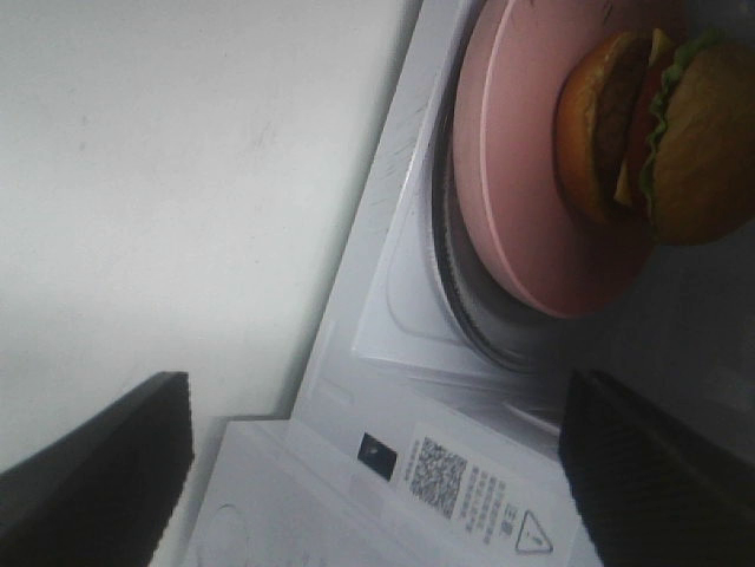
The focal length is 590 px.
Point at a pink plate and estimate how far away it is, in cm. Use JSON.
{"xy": [564, 265], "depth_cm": 33.5}
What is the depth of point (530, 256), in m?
0.31
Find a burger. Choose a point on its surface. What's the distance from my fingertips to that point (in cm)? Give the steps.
Where the fingertips would meet: pixel (378, 414), depth: about 12.0 cm
Burger: pixel (656, 112), depth: about 28.6 cm
Ahead = object depth - fingertip depth = 28.6 - 12.0 = 16.6 cm
Right of the fingertips: about 13.4 cm
Down from the fingertips: about -10.3 cm
Total distance = sqrt(ahead^2 + right^2 + down^2) = sqrt(16.6^2 + 13.4^2 + (-10.3)^2) = 23.7 cm
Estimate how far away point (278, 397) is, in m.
0.31
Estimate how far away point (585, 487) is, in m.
0.11
